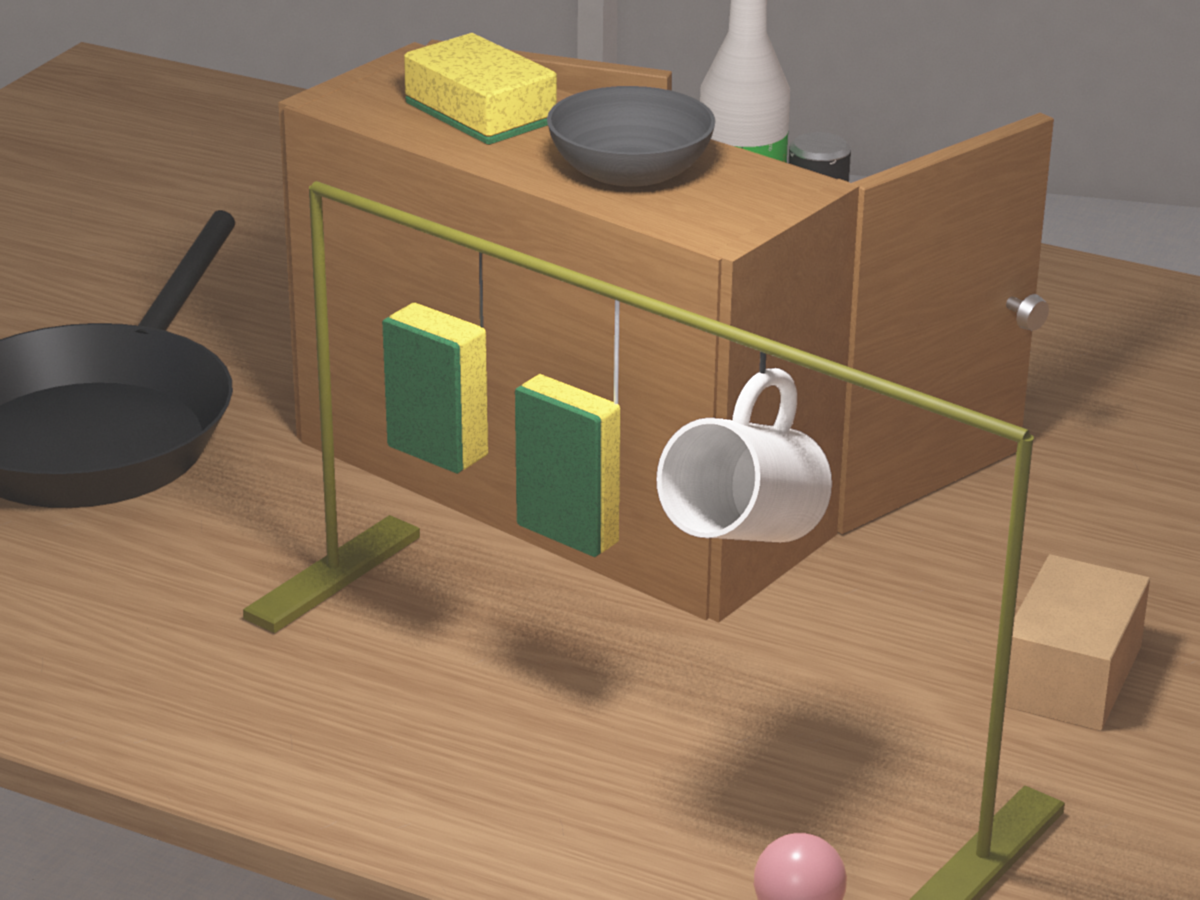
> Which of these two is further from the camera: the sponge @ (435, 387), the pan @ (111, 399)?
the pan
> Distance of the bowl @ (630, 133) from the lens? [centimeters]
approx. 196 centimeters
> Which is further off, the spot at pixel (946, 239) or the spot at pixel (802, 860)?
the spot at pixel (946, 239)
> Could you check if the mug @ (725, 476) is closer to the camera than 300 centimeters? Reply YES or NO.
YES
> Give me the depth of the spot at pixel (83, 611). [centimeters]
approx. 196 centimeters
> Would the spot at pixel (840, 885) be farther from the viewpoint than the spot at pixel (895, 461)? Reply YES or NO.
NO
